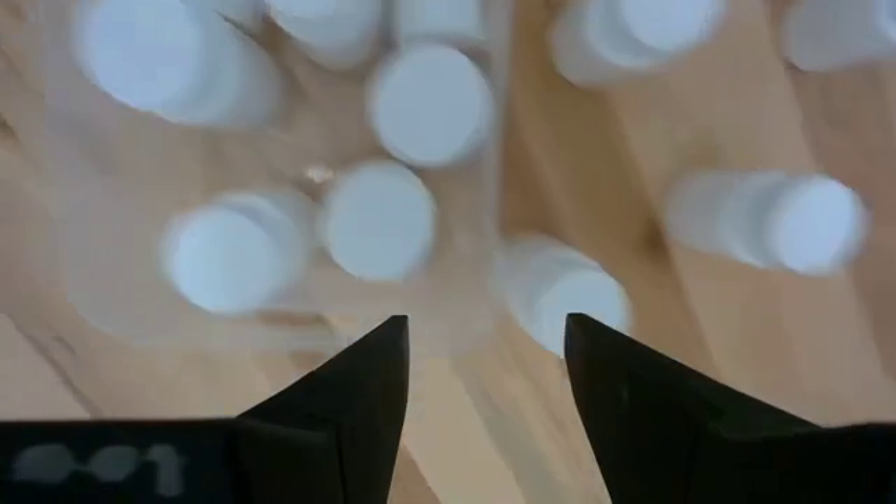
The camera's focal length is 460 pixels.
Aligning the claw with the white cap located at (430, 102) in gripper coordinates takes 0.7 inches to the left and 2.1 inches up.
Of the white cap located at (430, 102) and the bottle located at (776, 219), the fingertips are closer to the white cap.
